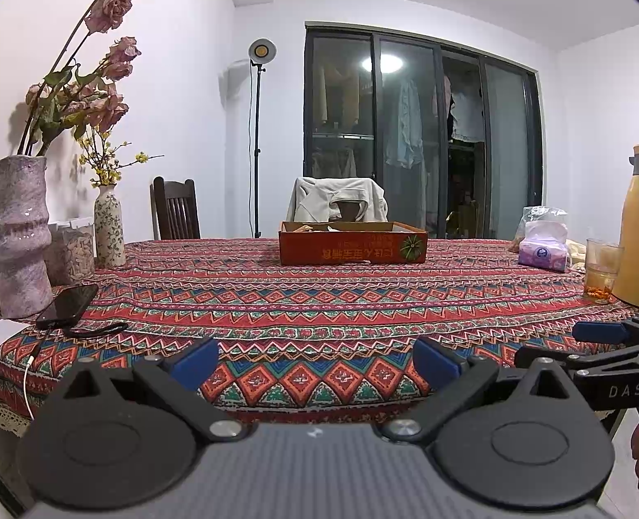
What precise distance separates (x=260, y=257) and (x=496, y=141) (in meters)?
2.60

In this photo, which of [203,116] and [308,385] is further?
[203,116]

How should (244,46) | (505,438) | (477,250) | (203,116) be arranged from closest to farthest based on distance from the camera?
(505,438)
(477,250)
(203,116)
(244,46)

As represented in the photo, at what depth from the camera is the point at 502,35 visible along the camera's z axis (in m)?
1.97

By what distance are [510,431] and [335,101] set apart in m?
2.59

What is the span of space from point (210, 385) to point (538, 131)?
3.32 meters

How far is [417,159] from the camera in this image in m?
2.71

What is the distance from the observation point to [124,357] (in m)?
0.25

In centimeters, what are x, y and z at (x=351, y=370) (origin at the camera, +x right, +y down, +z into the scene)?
(2.8, 9.6, 25.2)

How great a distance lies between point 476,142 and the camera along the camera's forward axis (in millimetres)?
2900

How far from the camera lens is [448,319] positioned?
14.02 inches

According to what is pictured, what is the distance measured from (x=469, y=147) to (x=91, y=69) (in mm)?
3533

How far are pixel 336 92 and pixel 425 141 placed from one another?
0.98 metres

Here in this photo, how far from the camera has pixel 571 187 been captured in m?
2.27

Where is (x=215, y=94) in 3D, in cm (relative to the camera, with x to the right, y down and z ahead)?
(-67.4, -107.5, 171.3)

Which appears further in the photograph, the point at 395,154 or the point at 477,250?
the point at 395,154

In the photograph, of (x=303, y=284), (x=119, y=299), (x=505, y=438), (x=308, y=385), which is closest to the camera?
(x=505, y=438)

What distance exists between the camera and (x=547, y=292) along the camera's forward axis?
1.418 feet

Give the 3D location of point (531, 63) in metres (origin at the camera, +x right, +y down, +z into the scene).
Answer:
(2.130, -1.974, 2.035)

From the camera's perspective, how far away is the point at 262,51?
1647mm

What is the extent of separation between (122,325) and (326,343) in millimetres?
239

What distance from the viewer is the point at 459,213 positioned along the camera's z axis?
3.86m

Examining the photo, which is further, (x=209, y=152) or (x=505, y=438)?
(x=209, y=152)
